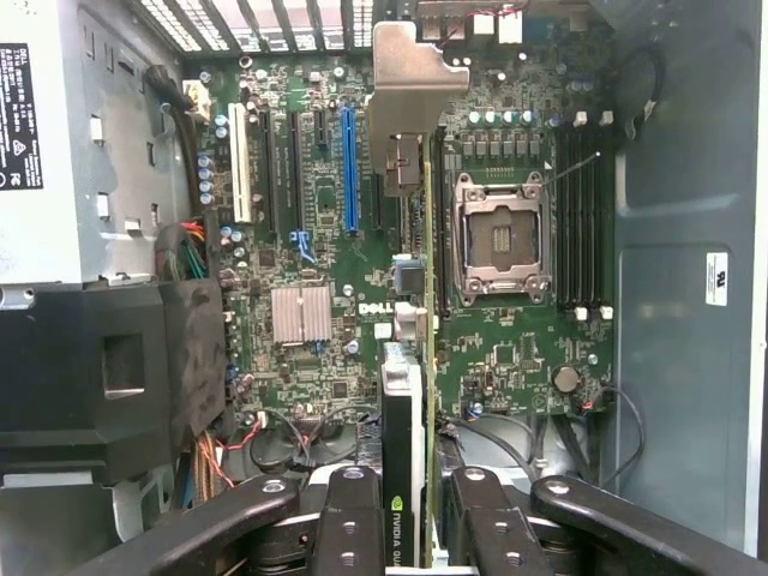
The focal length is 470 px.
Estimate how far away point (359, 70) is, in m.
0.355
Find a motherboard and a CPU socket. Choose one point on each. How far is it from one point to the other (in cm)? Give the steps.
Motherboard: at (324, 276), depth: about 36.5 cm
CPU socket: at (499, 219), depth: about 36.7 cm
Offset across the image: about 14.3 cm
Depth offset = 36.7 - 36.5 = 0.2 cm
Straight-line distance = sqrt(offset across the image^2 + depth offset^2) = sqrt(14.3^2 + 0.2^2) = 14.3 cm
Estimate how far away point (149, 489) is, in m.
0.280
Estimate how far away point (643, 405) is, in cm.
34.3
